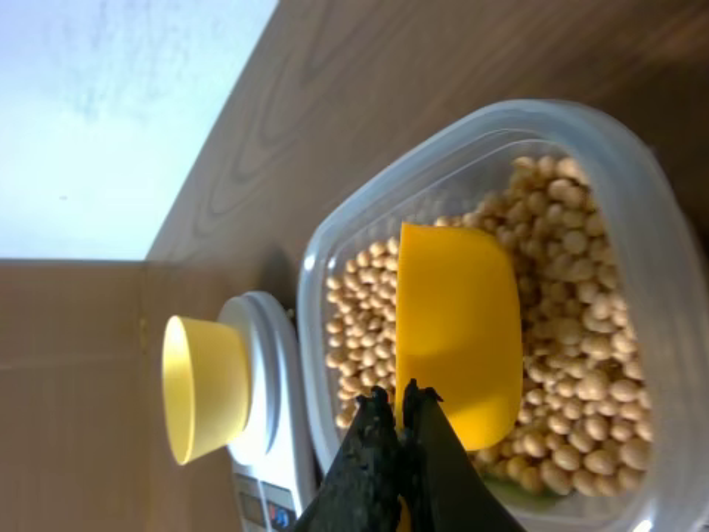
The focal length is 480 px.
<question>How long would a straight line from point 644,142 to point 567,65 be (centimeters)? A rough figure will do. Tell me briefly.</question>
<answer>Straight-line distance, point 644,142 to point 567,65: 5 centimeters.</answer>
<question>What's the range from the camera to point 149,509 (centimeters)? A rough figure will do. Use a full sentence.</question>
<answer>The z-distance from the camera to point 149,509 is 104 centimeters.</answer>
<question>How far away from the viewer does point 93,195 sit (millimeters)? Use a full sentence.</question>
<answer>Seen from the camera, point 93,195 lies at a depth of 806 millimeters.</answer>
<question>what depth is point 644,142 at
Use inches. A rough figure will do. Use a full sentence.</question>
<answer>Along the camera's viewing axis, point 644,142 is 6 inches out.</answer>
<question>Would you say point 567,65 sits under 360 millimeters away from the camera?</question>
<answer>Yes</answer>
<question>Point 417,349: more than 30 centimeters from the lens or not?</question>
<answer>No</answer>
